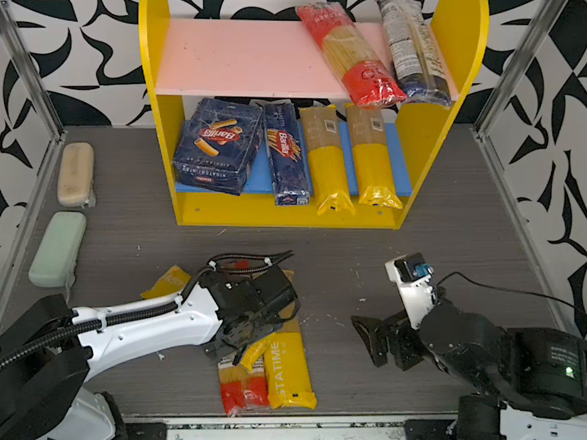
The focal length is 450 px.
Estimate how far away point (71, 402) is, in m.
0.504
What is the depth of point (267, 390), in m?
0.794
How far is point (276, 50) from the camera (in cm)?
78.8
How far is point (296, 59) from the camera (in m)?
0.769
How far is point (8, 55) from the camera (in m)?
1.056
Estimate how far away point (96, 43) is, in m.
1.072
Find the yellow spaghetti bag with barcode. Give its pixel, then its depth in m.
(374, 159), 0.949 m
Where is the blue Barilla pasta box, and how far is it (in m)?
(215, 137), 0.926 m
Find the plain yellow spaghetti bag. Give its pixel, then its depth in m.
(319, 123), 1.007 m
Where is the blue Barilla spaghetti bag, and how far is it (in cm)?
(289, 165), 91.6 cm
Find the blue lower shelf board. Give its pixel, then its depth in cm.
(393, 135), 100.9 cm
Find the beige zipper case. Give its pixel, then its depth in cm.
(75, 177), 107.8 cm
